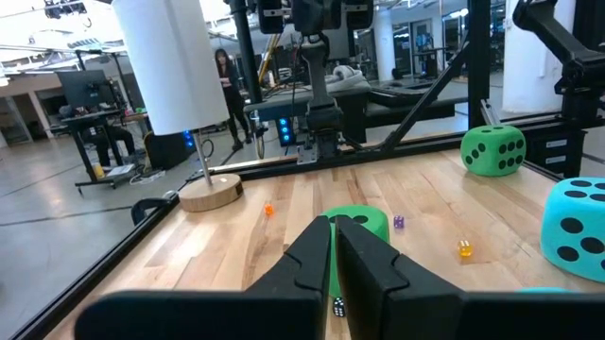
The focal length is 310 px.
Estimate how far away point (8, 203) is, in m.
4.143
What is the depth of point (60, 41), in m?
4.456
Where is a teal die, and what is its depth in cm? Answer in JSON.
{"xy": [572, 241], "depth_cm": 29.8}
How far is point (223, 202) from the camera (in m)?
0.652
